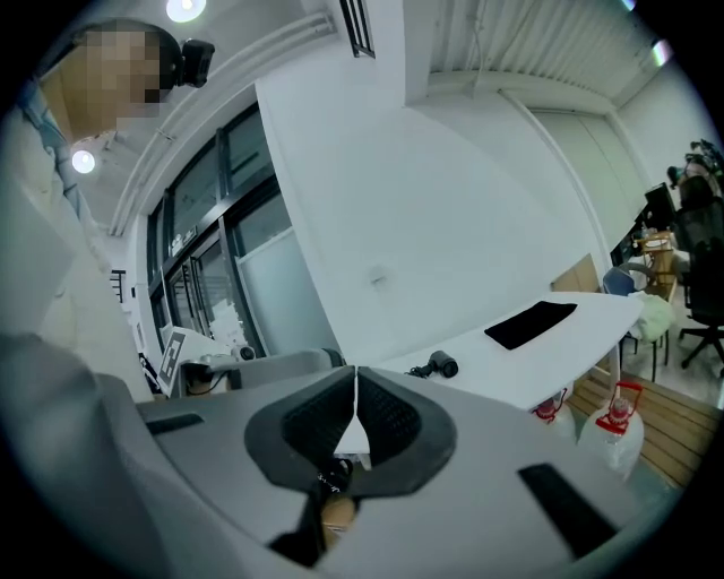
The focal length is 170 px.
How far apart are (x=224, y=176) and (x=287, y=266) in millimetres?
1687

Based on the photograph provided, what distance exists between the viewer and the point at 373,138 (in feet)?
3.273

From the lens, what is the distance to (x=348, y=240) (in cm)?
103.4

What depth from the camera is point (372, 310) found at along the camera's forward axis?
1.009m

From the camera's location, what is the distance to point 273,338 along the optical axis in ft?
5.102

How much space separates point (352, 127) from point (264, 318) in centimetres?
186.6

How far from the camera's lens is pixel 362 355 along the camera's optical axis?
100.8 cm

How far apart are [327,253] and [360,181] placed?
525mm

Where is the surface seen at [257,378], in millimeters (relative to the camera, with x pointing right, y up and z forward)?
(-74, -68, 105)

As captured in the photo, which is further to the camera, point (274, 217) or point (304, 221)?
point (274, 217)

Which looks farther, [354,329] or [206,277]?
[206,277]

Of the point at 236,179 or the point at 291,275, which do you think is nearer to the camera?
the point at 291,275

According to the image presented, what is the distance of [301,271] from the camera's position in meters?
1.473

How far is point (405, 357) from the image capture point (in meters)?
0.884

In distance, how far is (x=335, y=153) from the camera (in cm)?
104.6

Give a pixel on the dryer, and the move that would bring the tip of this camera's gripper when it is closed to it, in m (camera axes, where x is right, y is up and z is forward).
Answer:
[438, 365], offset (0.295, -0.239, 0.450)

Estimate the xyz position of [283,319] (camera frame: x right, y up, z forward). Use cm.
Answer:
(-71.8, -32.2, 152.7)

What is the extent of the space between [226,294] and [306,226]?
4.387 feet
